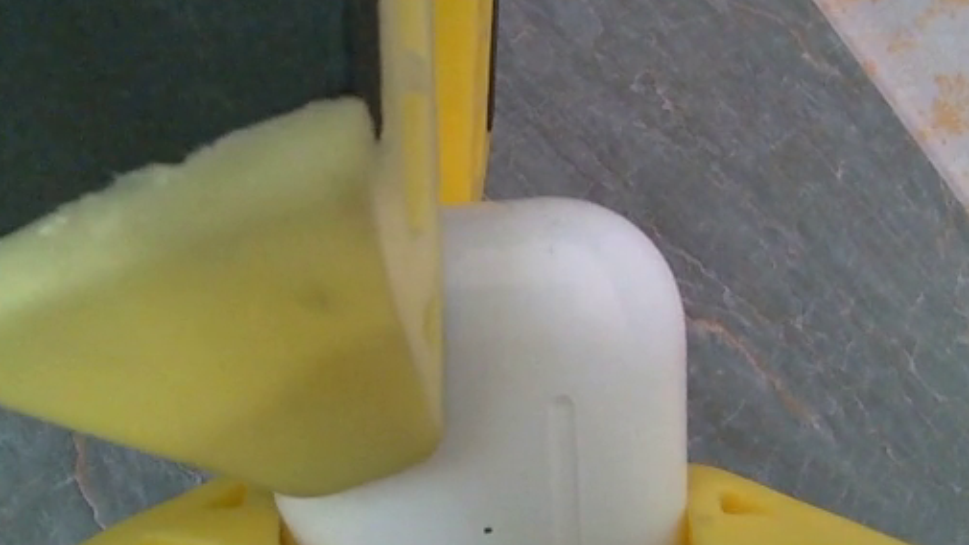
Prompt: In gripper terms, how much left/right and up/down until the tool tip points at the white pebble-shaped charging case @ (x=540, y=425)?
Response: Correction is 0.3 cm right and 2.8 cm up.

